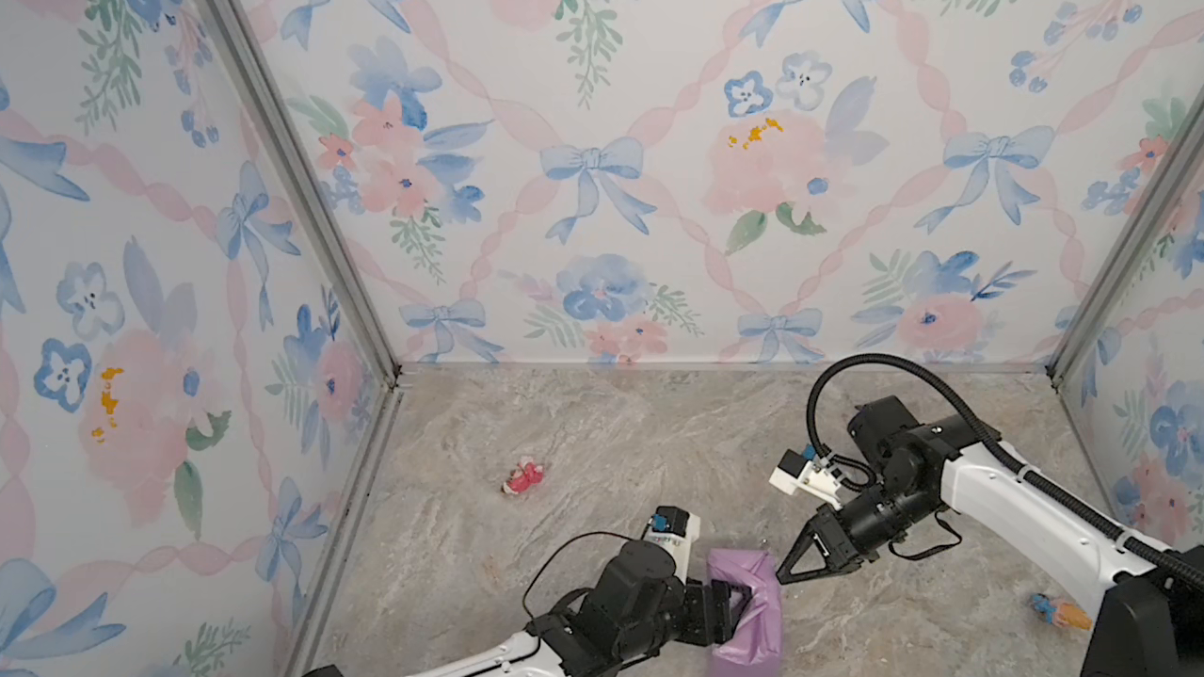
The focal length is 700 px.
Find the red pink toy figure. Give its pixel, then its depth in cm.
(524, 475), 106.2 cm
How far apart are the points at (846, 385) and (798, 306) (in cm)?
16.2
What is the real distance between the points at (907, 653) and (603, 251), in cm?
74.0
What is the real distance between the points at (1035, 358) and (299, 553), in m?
1.265
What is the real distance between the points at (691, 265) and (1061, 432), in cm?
67.2
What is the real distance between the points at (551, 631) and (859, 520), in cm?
33.4
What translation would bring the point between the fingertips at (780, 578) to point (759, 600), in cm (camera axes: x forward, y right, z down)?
2.5, -2.2, 3.0
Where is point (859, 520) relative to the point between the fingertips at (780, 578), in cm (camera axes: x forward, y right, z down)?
-5.7, 7.5, -7.2
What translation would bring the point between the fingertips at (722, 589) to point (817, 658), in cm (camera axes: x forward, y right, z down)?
6.3, 12.7, 10.3
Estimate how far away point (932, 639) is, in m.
0.929
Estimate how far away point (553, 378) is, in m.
1.240
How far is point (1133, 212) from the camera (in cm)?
104.7
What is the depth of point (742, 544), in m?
1.029
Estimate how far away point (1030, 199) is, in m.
1.043
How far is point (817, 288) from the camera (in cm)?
116.5
